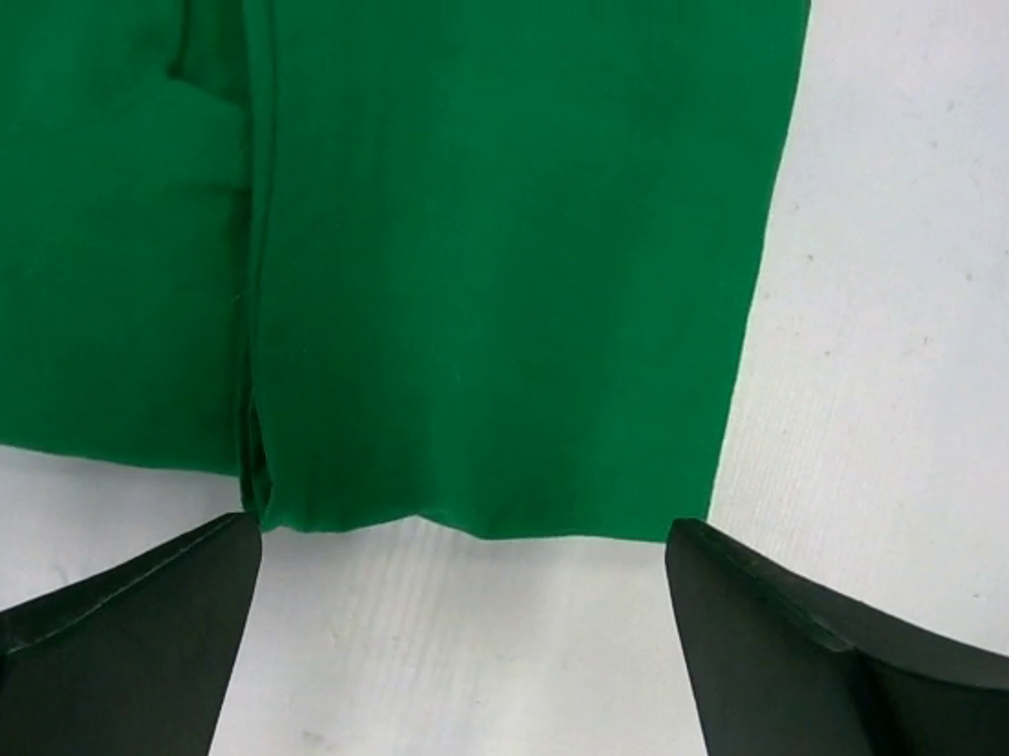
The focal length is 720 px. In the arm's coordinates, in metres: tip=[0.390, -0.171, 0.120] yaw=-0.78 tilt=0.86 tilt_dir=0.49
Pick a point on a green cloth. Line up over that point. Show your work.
Green cloth: pixel (383, 260)
Spot straight below the gripper: (389, 487)
Offset right in the image: about -0.004 m
Offset up in the image: about 0.068 m
Image right, in the arm's axes = (cos(yaw), sin(yaw)) = (cos(-0.78), sin(-0.78)) = (0.711, -0.703)
Image up, in the arm's axes = (-sin(yaw), cos(yaw)) = (0.703, 0.711)
Move = offset right * image right + offset up * image up = -0.004 * (0.711, -0.703) + 0.068 * (0.703, 0.711) = (0.045, 0.051) m
New position = tip + move = (0.390, -0.171) + (0.045, 0.051) = (0.435, -0.120) m
Length of the move = sqrt(0.045^2 + 0.051^2) = 0.068 m
Lined up to begin with (within 0.02 m)? 0.068 >= 0.02, so no
